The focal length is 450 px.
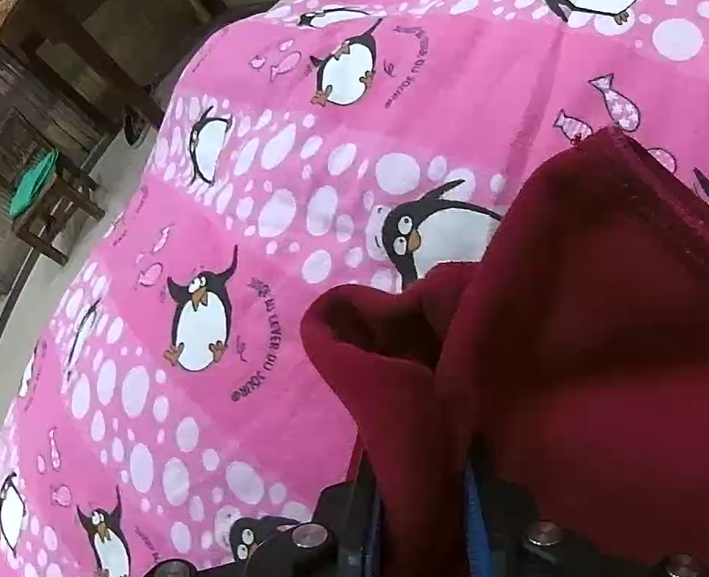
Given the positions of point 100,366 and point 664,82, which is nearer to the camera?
point 664,82

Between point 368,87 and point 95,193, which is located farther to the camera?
point 95,193

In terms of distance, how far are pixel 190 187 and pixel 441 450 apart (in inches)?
9.46

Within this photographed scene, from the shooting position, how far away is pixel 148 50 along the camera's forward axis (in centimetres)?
180.1

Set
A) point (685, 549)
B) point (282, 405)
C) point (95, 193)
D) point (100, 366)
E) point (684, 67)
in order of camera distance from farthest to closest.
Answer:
point (95, 193) → point (100, 366) → point (282, 405) → point (684, 67) → point (685, 549)

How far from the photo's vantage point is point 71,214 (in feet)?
4.93

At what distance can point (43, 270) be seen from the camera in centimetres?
158.8

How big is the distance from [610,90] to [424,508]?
0.14 metres

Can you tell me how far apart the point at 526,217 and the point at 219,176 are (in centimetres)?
19.3

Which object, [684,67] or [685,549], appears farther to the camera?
[684,67]

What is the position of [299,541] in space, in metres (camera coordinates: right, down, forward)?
(-0.011, 0.044, 0.072)

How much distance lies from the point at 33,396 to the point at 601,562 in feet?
1.13

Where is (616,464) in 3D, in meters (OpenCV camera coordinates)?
(0.065, 0.043, 0.094)

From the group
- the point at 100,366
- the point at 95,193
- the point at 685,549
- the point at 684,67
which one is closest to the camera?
the point at 685,549

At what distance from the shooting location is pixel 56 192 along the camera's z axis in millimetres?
1345

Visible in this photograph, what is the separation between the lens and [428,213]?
0.16 meters

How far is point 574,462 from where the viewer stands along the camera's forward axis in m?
0.10

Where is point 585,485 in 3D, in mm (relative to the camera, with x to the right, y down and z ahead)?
(58, 50, 97)

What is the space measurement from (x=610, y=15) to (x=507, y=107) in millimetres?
62

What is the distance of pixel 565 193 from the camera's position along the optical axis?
93 mm

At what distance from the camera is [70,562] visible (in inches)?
7.64

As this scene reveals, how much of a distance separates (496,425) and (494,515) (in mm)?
33

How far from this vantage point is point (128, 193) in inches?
57.22
